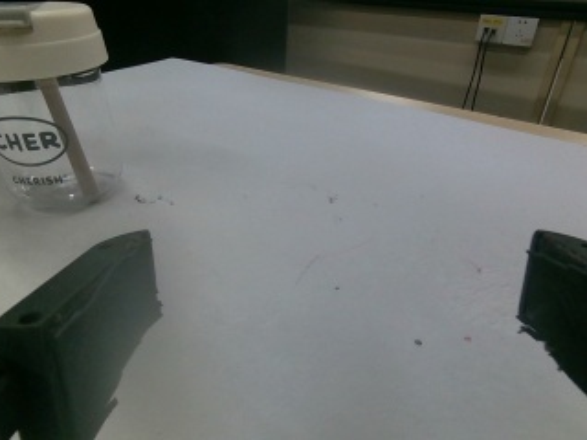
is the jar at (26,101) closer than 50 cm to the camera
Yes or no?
yes

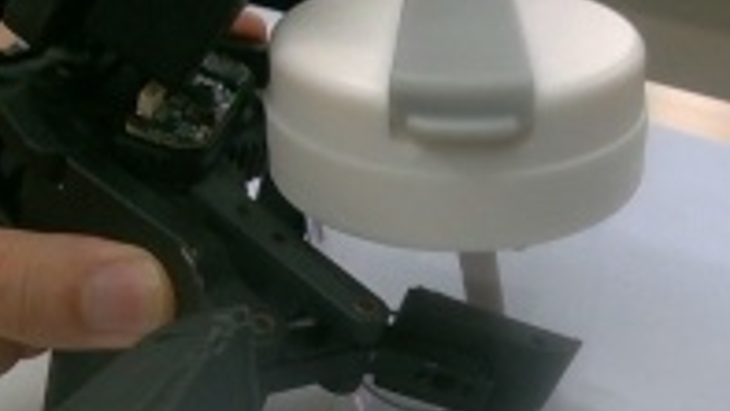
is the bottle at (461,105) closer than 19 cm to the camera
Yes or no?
yes

